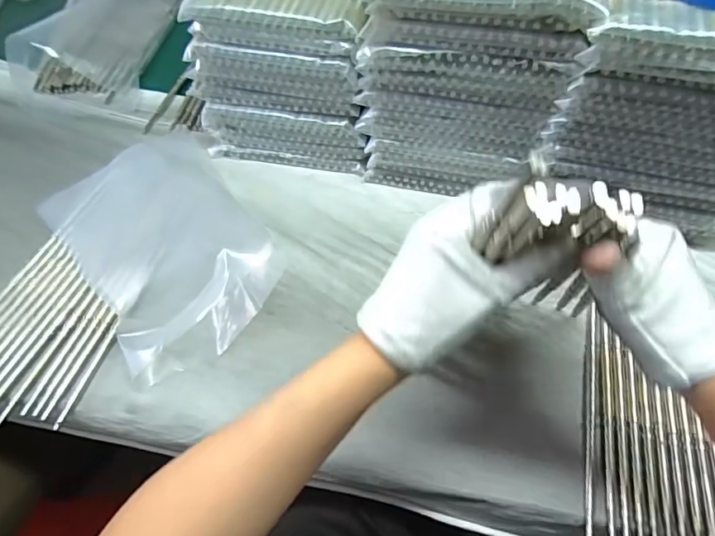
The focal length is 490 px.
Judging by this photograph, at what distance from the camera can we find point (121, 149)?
597 mm

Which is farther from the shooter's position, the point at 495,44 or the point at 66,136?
the point at 66,136

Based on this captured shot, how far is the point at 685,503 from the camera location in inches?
13.97

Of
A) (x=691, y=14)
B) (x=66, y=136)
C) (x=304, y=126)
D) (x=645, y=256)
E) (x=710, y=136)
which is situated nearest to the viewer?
(x=645, y=256)

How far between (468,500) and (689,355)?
0.669 ft

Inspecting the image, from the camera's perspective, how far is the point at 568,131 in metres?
0.435

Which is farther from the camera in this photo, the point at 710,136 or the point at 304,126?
the point at 304,126

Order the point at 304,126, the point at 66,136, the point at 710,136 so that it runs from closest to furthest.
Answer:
the point at 710,136 → the point at 304,126 → the point at 66,136

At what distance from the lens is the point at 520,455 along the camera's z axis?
0.385 m

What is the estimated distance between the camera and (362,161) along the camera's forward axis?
56.1cm

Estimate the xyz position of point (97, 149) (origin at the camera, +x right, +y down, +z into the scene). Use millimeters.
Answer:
(-311, -141, 594)

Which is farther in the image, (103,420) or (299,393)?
(103,420)

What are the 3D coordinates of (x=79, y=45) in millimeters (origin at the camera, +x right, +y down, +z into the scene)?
(-365, -293, 658)

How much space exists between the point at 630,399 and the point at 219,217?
16.50 inches

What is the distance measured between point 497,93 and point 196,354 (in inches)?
13.97

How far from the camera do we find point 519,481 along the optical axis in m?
0.372

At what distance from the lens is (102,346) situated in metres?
0.448

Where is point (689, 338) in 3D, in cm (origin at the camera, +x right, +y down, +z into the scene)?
(16.9, 3.6, 24.4)

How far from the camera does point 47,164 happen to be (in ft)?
1.887

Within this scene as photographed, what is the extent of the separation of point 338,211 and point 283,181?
0.078 metres

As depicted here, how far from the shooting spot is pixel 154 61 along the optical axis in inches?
27.63

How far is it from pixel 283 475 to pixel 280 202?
1.106ft

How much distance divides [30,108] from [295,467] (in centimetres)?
61.1
